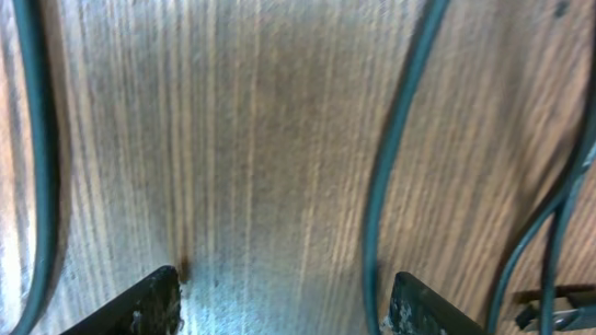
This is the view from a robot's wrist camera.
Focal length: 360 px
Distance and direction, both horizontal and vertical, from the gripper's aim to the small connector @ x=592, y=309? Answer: Shift 3.9 inches right and 0.8 inches down.
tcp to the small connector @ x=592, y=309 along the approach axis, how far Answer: About 0.4 inches.
